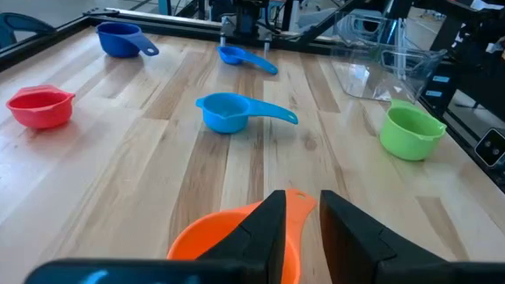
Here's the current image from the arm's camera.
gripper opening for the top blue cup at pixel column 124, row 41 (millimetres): 89
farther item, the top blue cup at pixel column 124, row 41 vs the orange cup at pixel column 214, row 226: top blue cup
